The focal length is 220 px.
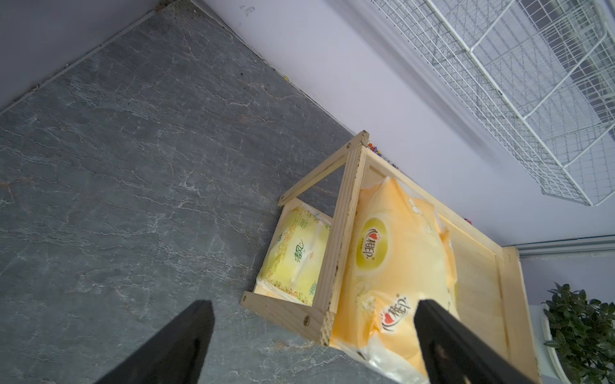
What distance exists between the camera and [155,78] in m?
0.362

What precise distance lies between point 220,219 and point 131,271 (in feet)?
0.403

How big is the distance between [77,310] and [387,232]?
1.140 feet

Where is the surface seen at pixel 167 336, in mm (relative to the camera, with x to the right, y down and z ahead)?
(-48, 46, 73)

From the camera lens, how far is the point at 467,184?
0.616 metres

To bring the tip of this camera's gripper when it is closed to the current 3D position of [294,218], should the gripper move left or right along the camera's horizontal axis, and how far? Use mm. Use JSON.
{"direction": "left", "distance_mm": 25}

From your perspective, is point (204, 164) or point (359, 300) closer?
point (359, 300)

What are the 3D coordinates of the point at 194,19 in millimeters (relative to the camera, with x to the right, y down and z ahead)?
(-232, -319, 433)

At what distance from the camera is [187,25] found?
0.421 metres

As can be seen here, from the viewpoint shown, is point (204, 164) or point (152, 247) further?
point (204, 164)

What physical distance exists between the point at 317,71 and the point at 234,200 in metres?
0.329

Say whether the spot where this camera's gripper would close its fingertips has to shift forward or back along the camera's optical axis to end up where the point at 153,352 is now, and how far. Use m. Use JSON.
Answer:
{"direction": "back", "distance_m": 0.029}

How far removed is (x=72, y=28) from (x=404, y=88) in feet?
1.917

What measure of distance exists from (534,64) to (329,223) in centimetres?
43.0

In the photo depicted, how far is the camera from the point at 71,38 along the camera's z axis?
33.0 centimetres

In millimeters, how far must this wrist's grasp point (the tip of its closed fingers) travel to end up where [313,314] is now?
68

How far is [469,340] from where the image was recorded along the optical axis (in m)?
0.070

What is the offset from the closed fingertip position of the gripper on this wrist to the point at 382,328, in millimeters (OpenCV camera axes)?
(46, 32, 41)

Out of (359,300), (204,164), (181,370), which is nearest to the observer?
(181,370)

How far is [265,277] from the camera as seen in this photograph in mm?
295

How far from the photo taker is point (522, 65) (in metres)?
0.369

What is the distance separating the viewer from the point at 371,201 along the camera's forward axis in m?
0.172

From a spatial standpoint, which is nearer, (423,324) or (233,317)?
(423,324)

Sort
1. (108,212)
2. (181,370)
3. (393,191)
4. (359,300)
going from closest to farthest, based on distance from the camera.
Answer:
(181,370), (359,300), (393,191), (108,212)

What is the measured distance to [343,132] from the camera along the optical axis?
551 mm

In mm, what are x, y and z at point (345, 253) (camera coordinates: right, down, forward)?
(27, 46, 166)

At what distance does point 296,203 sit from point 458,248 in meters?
0.235
